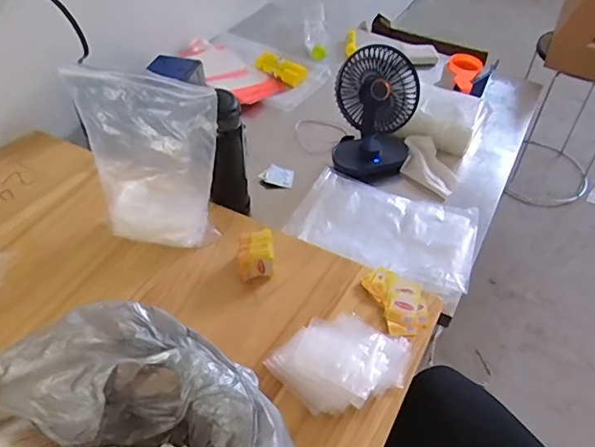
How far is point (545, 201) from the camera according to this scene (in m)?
1.710

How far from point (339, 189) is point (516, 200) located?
3.371 ft

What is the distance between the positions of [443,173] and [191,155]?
0.519m

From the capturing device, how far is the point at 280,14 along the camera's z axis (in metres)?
1.432

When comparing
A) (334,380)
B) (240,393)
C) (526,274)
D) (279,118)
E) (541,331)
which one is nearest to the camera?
(240,393)

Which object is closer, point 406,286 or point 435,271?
point 406,286

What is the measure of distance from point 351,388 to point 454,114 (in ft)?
2.267

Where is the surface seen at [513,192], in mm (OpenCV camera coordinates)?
(764, -112, 1683)

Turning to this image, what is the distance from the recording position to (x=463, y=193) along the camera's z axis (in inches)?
37.30

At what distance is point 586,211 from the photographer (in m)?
1.661

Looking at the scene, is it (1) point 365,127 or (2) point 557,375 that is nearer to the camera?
(1) point 365,127

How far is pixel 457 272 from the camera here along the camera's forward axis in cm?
77.1

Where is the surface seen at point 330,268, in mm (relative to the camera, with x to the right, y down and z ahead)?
(51, 68, 738)

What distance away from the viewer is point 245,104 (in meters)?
1.123

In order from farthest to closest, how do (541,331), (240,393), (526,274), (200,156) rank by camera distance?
(526,274), (541,331), (200,156), (240,393)

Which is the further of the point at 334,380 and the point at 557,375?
the point at 557,375

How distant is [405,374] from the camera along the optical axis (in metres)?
0.601

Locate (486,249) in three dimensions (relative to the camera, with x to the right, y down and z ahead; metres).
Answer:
(0.587, 0.078, 1.469)

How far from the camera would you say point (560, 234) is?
1574 millimetres

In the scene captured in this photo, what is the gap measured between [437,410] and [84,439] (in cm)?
40.0

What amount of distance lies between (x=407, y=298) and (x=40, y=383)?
1.477 ft

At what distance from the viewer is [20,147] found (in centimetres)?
90.6

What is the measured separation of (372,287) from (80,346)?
0.369 meters
